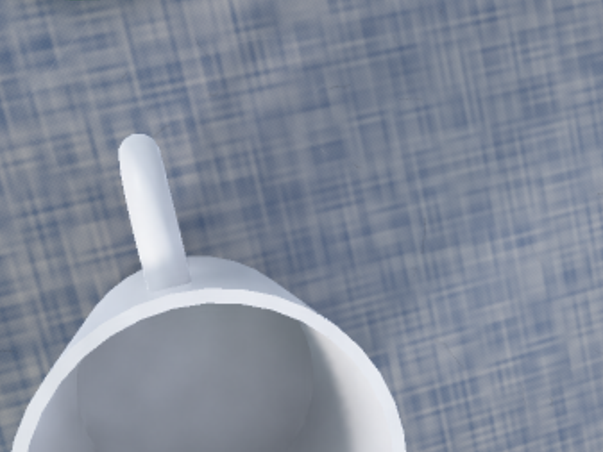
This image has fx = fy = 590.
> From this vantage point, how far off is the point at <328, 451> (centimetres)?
17.4cm
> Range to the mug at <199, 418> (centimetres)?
19.4cm
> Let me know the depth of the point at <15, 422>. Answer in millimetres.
184mm
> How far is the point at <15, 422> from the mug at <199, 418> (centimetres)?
6.0cm
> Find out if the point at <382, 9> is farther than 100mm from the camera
yes
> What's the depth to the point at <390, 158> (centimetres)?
20.9cm
